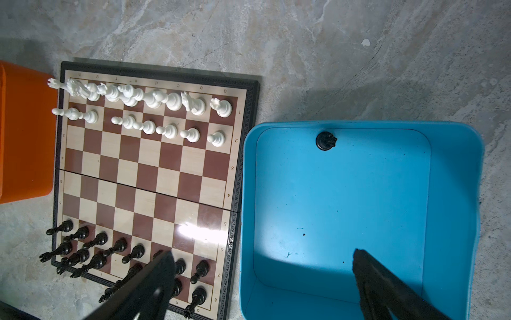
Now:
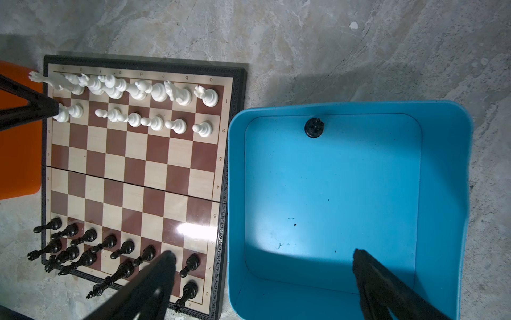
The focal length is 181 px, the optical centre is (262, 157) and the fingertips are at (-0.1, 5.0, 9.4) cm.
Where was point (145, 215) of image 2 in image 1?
[156, 221]
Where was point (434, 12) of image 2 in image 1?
[444, 32]
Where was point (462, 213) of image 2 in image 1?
[472, 227]
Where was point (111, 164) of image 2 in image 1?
[124, 169]
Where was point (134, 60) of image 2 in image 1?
[150, 69]
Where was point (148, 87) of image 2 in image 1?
[164, 97]
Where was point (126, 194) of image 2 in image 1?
[138, 200]
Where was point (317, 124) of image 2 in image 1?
[330, 139]
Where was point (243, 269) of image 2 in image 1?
[252, 276]
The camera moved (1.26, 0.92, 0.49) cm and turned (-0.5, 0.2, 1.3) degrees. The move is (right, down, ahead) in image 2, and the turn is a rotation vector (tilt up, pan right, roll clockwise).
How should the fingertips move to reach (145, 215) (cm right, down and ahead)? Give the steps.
In image 1: (156, 221)
Lens distortion: small
Corrected for the turn = (156, 221) rotated by (0.5, -0.2, -1.3) degrees = (157, 222)
Shift in x = 157 - 145 = 12 px
Pixels from centre = 157 - 262 = -105 px
Depth = (focal length * move right - pixels from centre * move ahead) / shift = (181 * 1.26 - (-105) * 0.49) / 12 = (228.06 - (-51.45)) / 12 = 279.51 / 12 = 23.3 cm
Right of the camera ~ -15.2 cm
Down from the camera ~ 7.0 cm
Offset = (right, down, depth) - fingertips = (-15.2, 7.0, 23.3) - (-0.1, 5.0, 9.4) = (-15.1, 2.0, 13.9) cm
Between the fingers? no
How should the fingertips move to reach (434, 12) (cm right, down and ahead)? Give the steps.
In image 1: (444, 32)
Lens distortion: small
Corrected for the turn = (444, 32) rotated by (0.5, -0.2, -1.3) degrees = (441, 26)
Shift in y = 26 - 12 = 14 px
Pixels from centre = 26 - 157 = -131 px
Depth = (focal length * move down - pixels from centre * move ahead) / shift = (181 * 0.92 - (-131) * 0.49) / 14 = (166.52 - (-64.19)) / 14 = 230.71 / 14 = 16.5 cm
Right of the camera ~ 15.7 cm
Down from the camera ~ -12.5 cm
Offset = (right, down, depth) - fingertips = (15.7, -12.5, 16.5) - (-0.1, 5.0, 9.4) = (15.8, -17.5, 7.1) cm
Between the fingers? no
